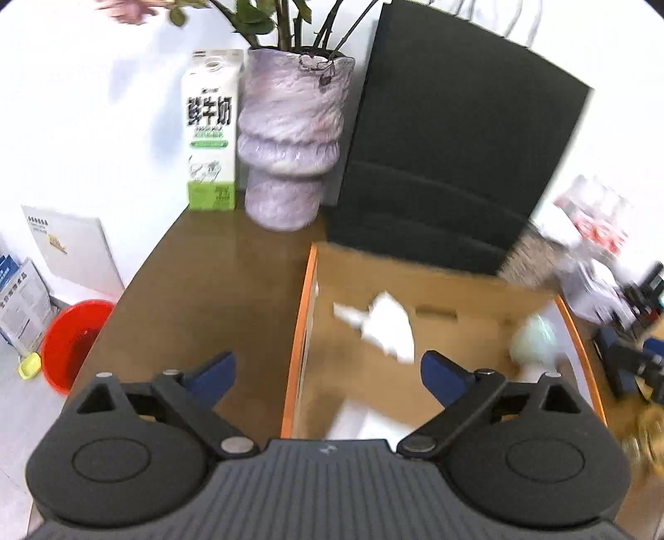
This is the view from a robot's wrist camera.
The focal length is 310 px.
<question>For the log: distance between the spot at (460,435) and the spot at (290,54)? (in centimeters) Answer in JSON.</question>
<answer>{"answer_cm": 32.8}</answer>
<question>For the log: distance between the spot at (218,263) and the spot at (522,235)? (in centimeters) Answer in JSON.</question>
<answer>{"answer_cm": 41.2}</answer>
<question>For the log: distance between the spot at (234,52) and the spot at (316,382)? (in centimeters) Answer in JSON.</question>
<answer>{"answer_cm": 39.1}</answer>
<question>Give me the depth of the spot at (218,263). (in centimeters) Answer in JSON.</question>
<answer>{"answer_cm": 36.2}</answer>
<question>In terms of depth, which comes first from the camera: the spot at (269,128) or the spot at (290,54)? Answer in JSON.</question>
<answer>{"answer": "spot at (290,54)"}</answer>
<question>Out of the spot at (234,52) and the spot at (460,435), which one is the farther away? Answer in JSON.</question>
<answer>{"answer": "spot at (234,52)"}</answer>
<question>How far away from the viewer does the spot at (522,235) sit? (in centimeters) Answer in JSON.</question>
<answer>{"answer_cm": 37.7}</answer>
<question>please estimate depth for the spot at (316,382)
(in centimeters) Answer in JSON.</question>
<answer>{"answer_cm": 27.9}</answer>
